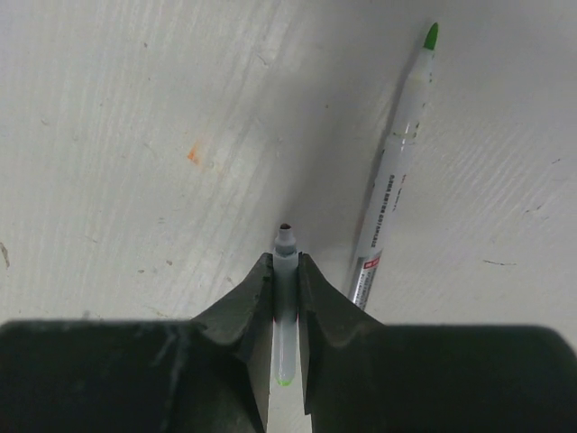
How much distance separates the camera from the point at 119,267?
0.169m

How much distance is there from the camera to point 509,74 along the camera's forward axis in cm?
11.2

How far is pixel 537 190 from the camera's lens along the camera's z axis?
0.424 ft

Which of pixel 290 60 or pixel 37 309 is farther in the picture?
pixel 37 309

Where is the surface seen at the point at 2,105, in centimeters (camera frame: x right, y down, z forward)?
(-11.1, -4.4, 13.4)

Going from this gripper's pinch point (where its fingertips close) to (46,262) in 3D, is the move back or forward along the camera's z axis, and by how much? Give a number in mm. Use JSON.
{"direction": "forward", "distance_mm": 23}

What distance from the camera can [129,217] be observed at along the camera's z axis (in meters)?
0.154

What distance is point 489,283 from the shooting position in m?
0.152

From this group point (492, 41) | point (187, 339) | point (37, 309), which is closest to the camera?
point (187, 339)

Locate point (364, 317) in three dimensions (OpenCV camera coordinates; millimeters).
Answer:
(17, 23, 81)

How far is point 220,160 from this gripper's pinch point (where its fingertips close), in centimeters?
5.0

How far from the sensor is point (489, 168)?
127 millimetres

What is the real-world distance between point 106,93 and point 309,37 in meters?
0.076

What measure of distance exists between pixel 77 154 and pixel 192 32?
0.230 ft

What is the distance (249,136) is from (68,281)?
4.93 inches

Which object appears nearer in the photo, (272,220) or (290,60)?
(290,60)

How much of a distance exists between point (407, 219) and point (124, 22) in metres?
0.124

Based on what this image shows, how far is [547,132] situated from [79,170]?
178mm

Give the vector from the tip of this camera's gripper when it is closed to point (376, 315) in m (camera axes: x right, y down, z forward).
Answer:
(0.043, 0.028, 0.018)

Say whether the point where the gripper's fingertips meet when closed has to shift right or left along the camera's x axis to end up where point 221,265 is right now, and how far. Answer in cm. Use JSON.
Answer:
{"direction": "left", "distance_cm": 3.0}

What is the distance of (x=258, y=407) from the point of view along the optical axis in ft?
0.227

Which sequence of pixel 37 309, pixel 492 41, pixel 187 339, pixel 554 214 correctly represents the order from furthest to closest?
pixel 37 309 > pixel 554 214 > pixel 492 41 > pixel 187 339

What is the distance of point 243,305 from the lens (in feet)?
0.292

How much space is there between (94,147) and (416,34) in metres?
0.125

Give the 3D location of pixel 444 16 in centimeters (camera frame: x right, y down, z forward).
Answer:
(4.7, -6.2, 10.6)

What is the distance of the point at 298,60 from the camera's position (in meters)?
0.116
